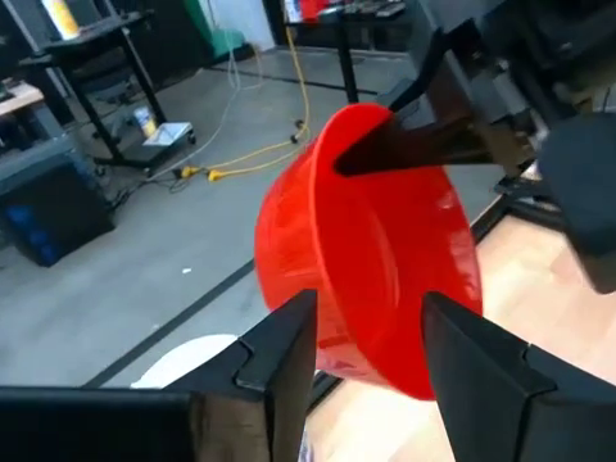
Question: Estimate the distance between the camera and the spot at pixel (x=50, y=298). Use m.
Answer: 2.24

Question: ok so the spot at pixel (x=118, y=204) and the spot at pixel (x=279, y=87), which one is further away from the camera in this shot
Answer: spot at pixel (x=279, y=87)

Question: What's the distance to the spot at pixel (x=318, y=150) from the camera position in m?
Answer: 0.16

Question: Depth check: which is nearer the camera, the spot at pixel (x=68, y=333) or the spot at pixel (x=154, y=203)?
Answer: spot at pixel (x=68, y=333)

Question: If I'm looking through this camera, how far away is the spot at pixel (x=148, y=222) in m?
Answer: 2.64

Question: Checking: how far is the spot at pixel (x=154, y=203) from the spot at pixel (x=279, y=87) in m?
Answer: 1.83

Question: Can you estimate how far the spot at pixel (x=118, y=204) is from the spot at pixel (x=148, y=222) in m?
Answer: 0.44

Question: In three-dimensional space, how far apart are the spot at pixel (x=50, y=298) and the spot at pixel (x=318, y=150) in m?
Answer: 2.51

